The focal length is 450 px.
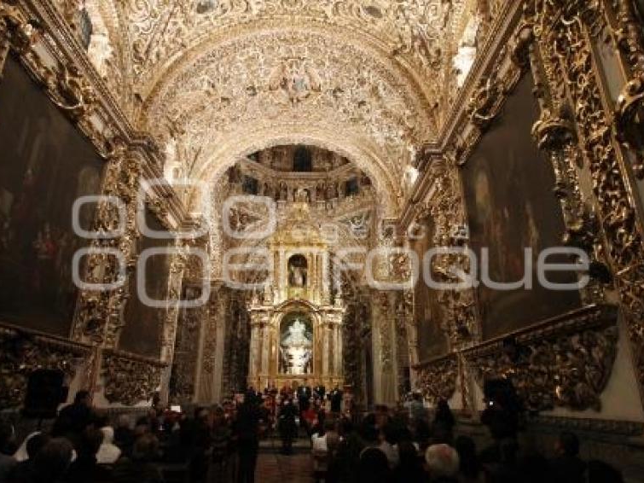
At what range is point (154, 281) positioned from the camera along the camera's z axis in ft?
36.3

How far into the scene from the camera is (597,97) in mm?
4568

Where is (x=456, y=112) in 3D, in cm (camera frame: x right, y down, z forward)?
(257, -247, 868)

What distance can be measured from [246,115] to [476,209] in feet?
29.0

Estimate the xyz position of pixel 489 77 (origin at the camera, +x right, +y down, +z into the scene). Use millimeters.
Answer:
(2669, -2624, 7262)

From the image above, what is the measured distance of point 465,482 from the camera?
12.8 feet

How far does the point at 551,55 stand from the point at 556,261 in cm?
240

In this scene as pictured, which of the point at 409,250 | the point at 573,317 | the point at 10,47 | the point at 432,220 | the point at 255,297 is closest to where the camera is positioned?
the point at 573,317

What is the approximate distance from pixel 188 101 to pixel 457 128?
7.34 metres

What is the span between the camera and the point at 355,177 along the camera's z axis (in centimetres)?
2392

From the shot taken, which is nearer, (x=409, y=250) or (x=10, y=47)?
(x=10, y=47)

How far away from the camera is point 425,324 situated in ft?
36.6

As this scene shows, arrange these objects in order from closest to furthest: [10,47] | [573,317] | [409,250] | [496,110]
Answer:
1. [573,317]
2. [10,47]
3. [496,110]
4. [409,250]

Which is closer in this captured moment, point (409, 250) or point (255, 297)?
point (409, 250)

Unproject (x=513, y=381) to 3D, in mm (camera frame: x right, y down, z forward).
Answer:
(2559, 1861, 6072)

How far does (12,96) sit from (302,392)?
553 inches

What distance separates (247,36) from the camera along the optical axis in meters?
11.3

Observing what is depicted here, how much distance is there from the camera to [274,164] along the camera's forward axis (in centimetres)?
2473

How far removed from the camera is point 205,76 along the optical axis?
11925 mm

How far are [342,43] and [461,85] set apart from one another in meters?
4.19

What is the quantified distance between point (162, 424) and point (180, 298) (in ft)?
19.4

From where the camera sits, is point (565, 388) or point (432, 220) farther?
point (432, 220)

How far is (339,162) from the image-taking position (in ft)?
80.5
